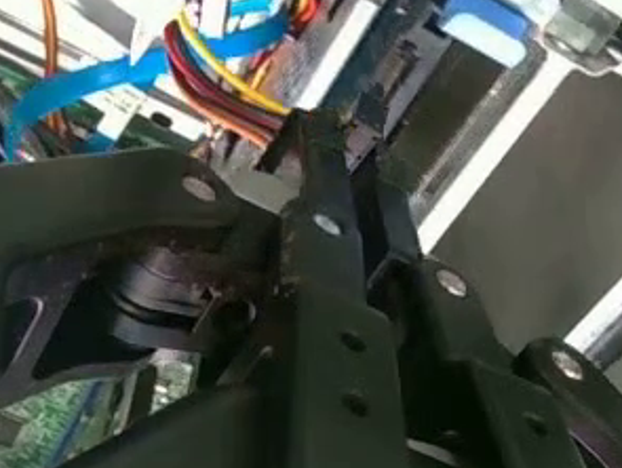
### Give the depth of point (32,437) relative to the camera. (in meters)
Approximately 0.42 meters.

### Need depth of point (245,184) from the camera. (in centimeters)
Approximately 12 centimeters.

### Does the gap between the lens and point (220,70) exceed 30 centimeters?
Nope.

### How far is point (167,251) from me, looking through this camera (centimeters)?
Approximately 10 centimeters.

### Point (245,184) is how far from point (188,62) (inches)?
Approximately 2 inches.

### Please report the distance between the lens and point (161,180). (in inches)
Approximately 4 inches.

